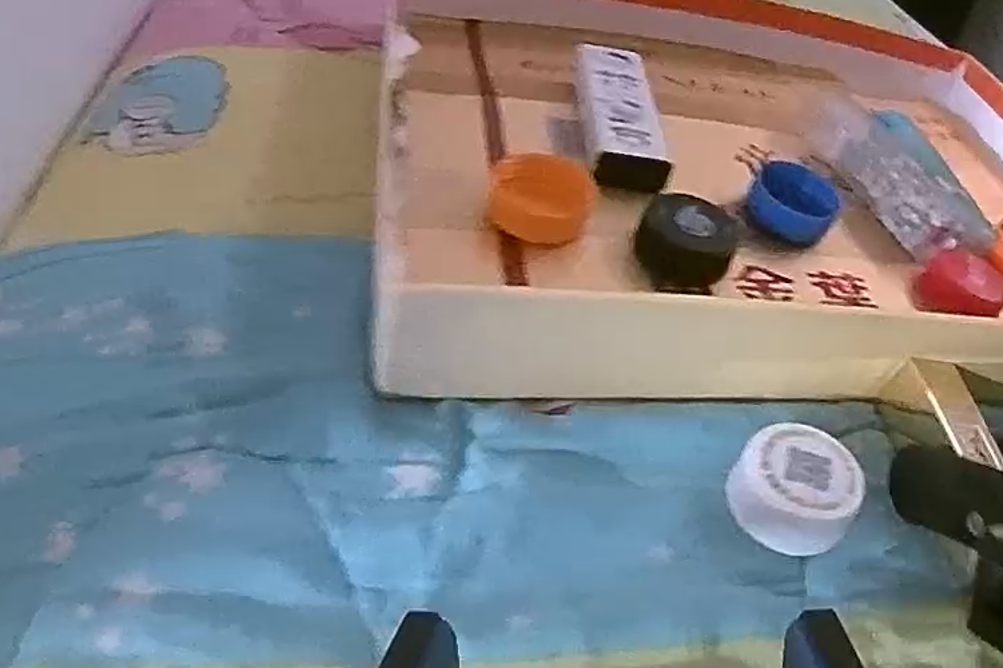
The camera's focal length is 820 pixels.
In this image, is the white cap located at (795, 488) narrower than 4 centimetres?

Yes

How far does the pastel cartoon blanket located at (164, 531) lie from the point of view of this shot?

Roughly 14.1 centimetres.

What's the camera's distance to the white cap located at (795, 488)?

Around 17.4 centimetres.

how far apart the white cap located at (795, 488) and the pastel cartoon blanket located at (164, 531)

Straight line: 13.1 centimetres.

